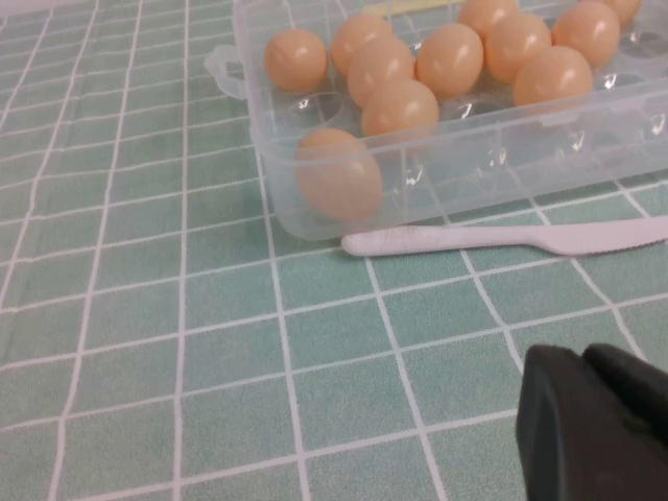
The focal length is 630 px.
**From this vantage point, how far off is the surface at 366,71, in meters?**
0.398 m

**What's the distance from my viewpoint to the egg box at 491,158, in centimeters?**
31.0 cm

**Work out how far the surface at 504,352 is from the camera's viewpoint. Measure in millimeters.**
270 mm

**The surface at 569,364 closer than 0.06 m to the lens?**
no

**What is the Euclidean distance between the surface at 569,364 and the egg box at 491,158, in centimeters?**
21.8 cm

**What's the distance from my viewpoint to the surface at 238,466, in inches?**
9.7 in

